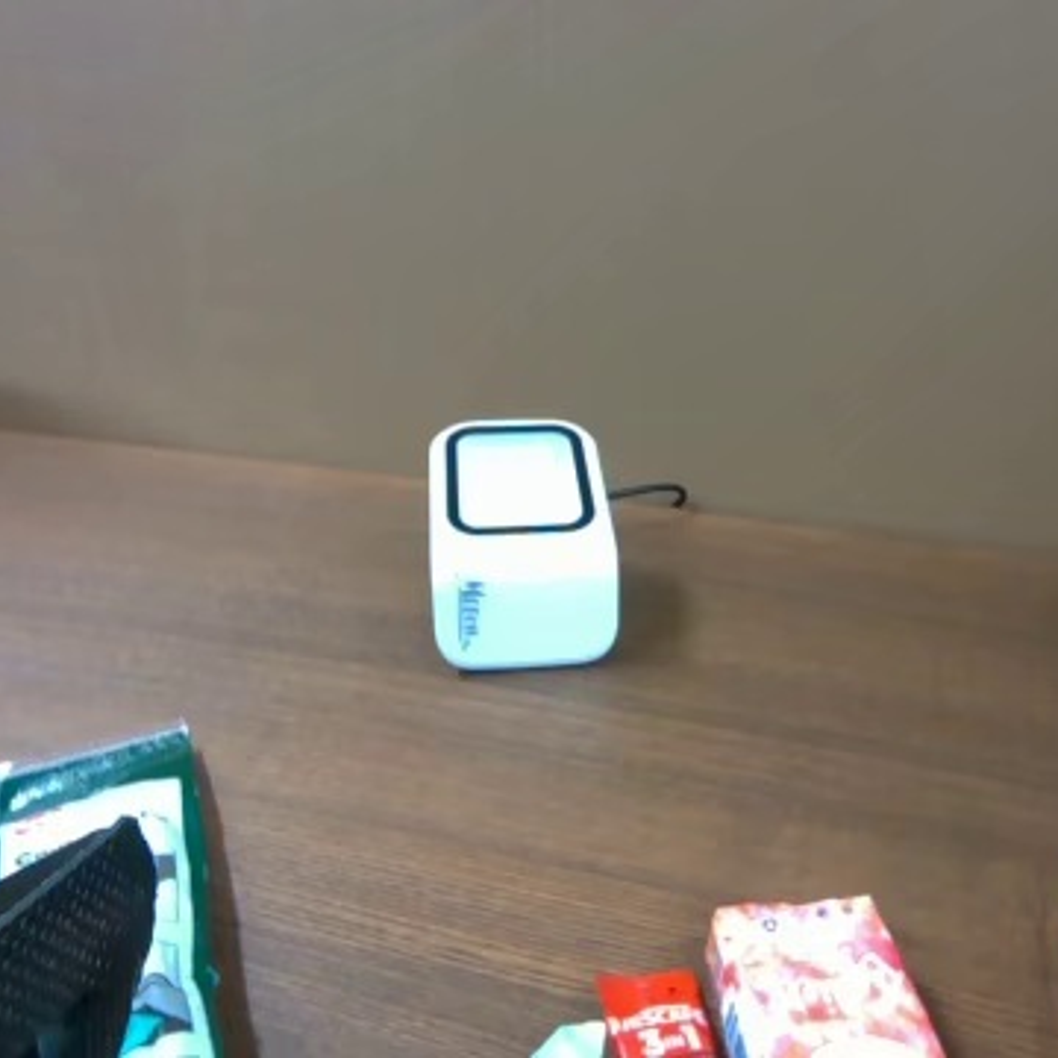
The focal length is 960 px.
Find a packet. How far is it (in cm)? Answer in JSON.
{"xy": [815, 997], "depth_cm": 27.0}
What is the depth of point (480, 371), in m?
0.644
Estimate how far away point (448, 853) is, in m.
0.354
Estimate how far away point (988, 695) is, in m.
0.455
